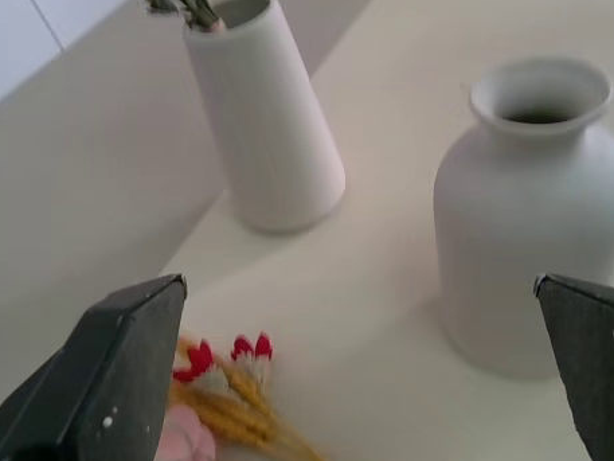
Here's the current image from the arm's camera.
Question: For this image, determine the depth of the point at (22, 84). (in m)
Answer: 0.680m.

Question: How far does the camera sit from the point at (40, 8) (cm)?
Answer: 68.9cm.

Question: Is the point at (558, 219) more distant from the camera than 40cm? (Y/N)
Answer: N.

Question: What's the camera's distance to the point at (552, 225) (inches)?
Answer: 7.7in.

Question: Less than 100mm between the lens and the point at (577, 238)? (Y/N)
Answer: N.

